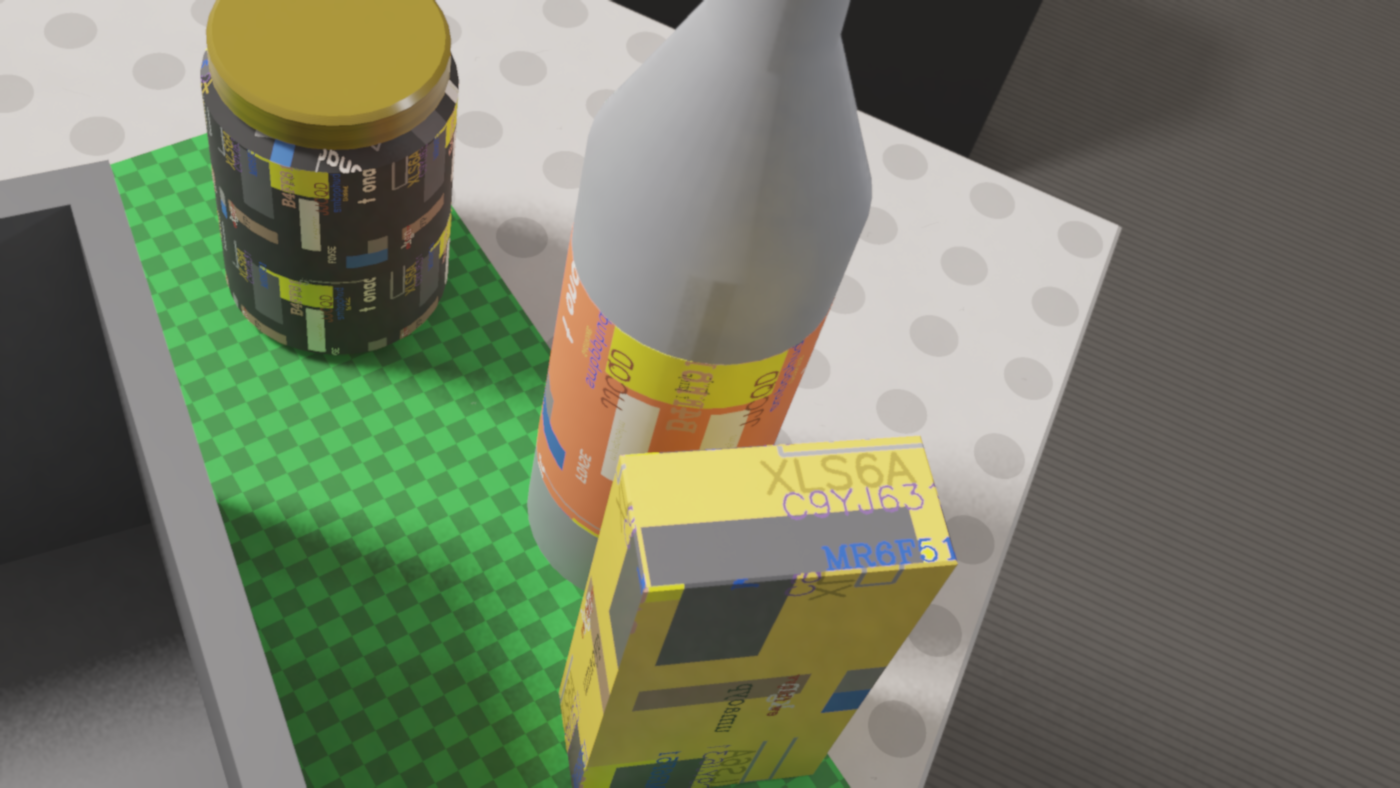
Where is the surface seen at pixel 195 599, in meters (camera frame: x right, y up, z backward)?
(-0.108, -0.044, -0.332)

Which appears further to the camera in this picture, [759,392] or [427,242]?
[427,242]

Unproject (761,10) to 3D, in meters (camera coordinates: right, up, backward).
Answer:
(0.013, 0.084, -0.340)

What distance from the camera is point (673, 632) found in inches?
15.38

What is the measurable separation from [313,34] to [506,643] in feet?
0.679

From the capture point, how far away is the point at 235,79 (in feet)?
1.536

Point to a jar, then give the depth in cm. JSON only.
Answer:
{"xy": [332, 164], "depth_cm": 48.0}

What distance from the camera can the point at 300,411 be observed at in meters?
0.555

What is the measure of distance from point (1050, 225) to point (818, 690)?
0.297 metres

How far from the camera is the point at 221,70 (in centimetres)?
47.1

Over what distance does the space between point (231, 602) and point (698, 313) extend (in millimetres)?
135

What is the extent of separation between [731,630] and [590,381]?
8.8 cm

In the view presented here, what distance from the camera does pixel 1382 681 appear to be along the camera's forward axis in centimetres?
158.5

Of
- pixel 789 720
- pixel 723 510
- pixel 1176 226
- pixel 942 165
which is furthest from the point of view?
pixel 1176 226

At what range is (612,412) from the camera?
0.445 m

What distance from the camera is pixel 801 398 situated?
597 mm

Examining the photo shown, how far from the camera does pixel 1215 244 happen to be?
1.879 m

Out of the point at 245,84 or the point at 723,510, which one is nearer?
the point at 723,510
